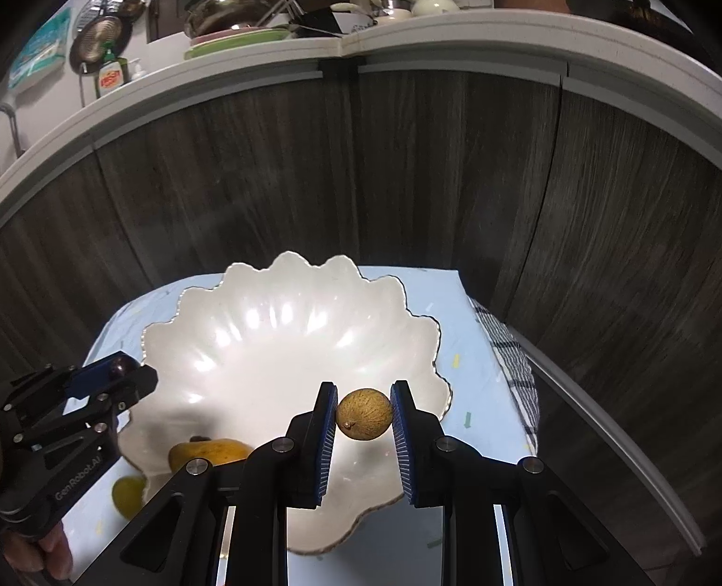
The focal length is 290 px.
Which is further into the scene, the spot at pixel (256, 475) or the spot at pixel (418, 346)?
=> the spot at pixel (418, 346)
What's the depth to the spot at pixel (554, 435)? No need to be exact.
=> 32 centimetres
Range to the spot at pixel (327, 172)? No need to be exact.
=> 52 centimetres
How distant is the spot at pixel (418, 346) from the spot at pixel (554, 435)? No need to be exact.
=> 31 centimetres
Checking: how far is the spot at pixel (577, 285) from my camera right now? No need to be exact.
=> 24 centimetres
